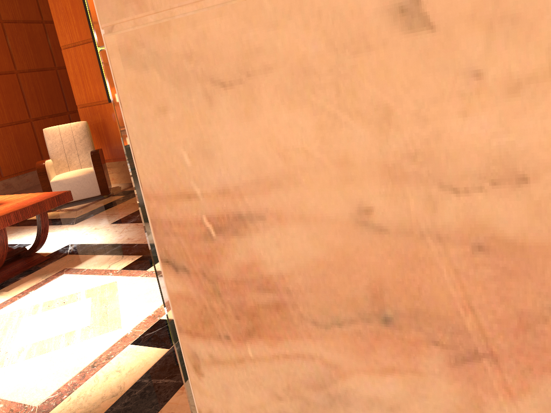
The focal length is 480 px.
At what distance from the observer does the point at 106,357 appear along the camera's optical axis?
7.39ft

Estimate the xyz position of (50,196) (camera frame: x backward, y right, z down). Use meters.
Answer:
(-3.64, -1.72, 0.07)

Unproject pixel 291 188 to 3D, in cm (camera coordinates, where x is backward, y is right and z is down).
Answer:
(-25, 1, 0)

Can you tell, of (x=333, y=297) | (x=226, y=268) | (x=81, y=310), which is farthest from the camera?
(x=81, y=310)

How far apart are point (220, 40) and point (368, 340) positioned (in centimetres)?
18

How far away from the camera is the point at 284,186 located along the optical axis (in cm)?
25

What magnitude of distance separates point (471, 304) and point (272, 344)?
119mm

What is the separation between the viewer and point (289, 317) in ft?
0.91

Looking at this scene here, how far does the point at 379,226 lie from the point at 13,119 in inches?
343

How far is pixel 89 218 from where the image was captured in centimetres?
506

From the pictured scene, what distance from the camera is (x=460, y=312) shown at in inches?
9.2

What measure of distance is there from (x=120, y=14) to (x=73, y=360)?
238 centimetres

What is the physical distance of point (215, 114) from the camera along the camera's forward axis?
10.2 inches

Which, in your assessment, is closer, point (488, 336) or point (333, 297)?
point (488, 336)

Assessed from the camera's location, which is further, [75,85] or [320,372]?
[75,85]

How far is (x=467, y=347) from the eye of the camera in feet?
0.78

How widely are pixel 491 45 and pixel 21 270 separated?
4142mm

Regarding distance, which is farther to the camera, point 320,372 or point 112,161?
point 112,161

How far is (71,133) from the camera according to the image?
610 centimetres

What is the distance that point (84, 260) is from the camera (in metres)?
3.72

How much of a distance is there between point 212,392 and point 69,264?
12.2ft

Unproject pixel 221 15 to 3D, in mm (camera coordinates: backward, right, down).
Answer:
(-239, -27, -86)

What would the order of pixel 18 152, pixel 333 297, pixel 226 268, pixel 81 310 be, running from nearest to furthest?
pixel 333 297 < pixel 226 268 < pixel 81 310 < pixel 18 152
